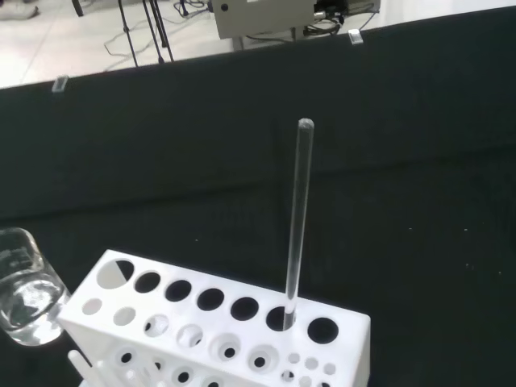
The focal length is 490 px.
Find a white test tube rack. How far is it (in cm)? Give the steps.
Location: (243, 339)
Opposite edges: (59, 318), (369, 318)
Span in pixels = 369 − 59 = 310 px
True span ≈ 23.4 cm
Depth = focal length × true span ÷ span in pixels = 490 × 23.4 ÷ 310 = 37.0 cm
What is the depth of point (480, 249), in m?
0.482
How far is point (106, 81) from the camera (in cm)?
81.8
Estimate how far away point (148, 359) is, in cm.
37.9
